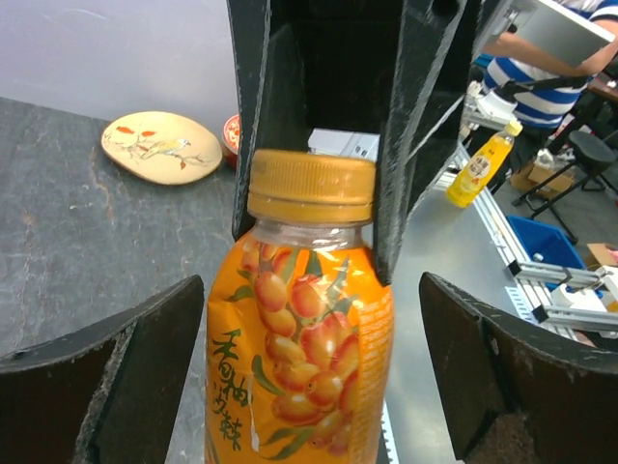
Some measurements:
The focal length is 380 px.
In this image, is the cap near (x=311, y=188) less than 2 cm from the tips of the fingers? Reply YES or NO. NO
